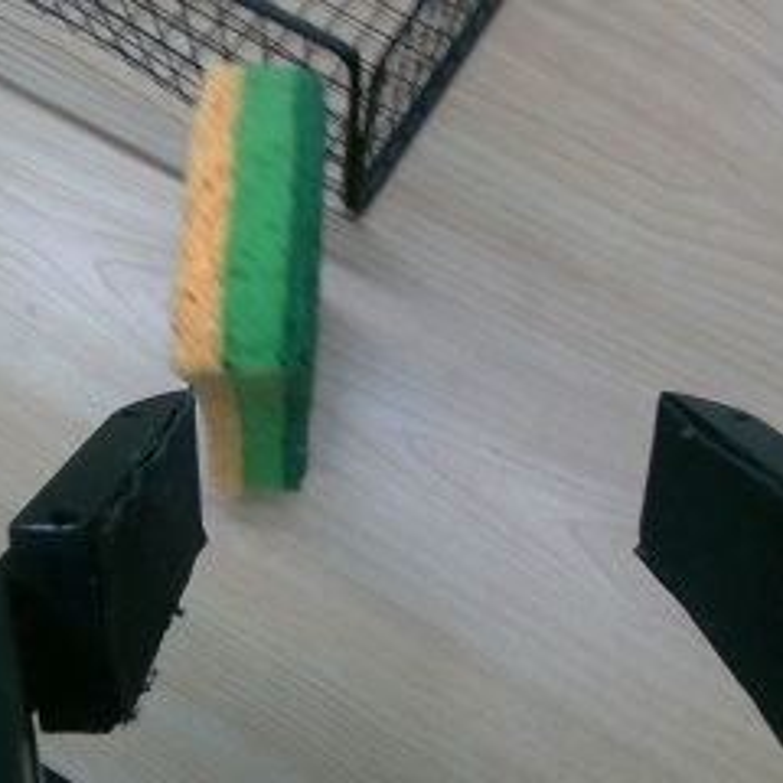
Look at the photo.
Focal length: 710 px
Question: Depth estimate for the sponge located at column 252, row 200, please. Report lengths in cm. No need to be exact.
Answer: approx. 13 cm

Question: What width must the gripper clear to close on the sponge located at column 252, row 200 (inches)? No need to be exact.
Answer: approx. 1 in

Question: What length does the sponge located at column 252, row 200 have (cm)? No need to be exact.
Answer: approx. 10 cm

